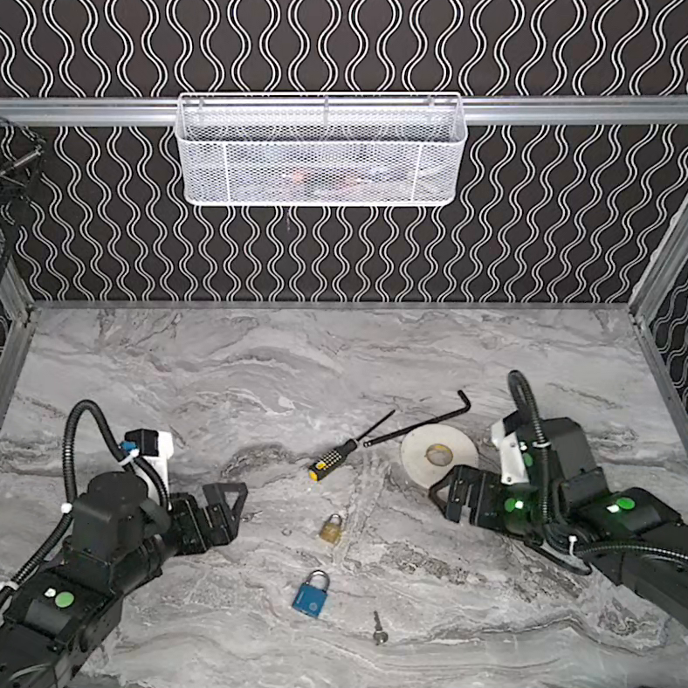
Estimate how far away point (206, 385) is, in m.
1.110
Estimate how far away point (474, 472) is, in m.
0.760
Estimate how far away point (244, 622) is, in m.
0.862
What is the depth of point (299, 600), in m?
0.869
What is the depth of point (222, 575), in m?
0.903
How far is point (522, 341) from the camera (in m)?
1.171
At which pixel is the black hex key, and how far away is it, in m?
(461, 395), 1.097 m
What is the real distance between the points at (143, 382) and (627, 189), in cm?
86.6
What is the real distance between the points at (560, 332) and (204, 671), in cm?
83.4
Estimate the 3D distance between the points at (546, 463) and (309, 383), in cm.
52.1
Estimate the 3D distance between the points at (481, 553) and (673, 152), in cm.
69.2
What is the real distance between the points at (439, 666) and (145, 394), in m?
0.616
